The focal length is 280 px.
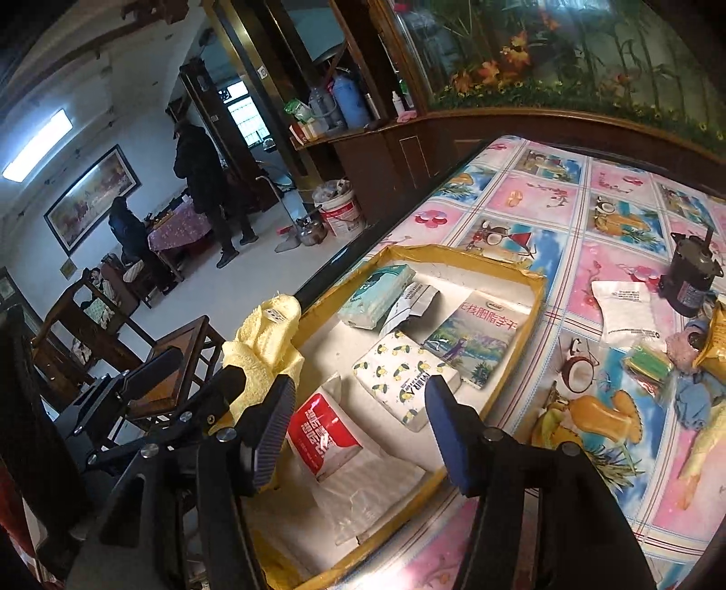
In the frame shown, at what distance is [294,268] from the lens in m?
2.00

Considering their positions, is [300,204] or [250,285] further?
[300,204]

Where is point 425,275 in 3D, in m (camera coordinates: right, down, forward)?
(0.071, -0.035, 0.300)

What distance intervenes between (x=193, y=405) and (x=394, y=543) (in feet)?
0.49

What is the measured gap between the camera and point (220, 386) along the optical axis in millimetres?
128

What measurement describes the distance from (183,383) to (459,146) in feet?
5.20

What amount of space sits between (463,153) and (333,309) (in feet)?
4.31

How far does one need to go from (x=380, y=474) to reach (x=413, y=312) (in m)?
0.12

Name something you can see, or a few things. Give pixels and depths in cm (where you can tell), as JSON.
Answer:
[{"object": "red-and-white packet", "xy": [325, 436], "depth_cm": 17.6}, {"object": "lemon-print tissue pack", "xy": [404, 377], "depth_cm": 19.8}, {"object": "white pouch", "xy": [626, 313]}, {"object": "black motor", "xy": [692, 277]}, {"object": "picture-printed snack packet", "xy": [477, 336], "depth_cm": 21.3}, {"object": "tray", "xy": [531, 313], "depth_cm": 17.5}]

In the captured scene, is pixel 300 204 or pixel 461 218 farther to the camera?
pixel 300 204

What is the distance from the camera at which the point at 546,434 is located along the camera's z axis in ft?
0.49

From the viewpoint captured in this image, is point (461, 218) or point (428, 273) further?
point (461, 218)

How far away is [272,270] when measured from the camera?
2.12 meters

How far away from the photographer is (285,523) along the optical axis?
6.33 inches

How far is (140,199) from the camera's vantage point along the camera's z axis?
3.28 meters

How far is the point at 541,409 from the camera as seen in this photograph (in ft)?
0.53

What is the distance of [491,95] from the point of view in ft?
2.90

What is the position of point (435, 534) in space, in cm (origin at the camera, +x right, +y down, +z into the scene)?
(4.8, 14.6, 13.1)
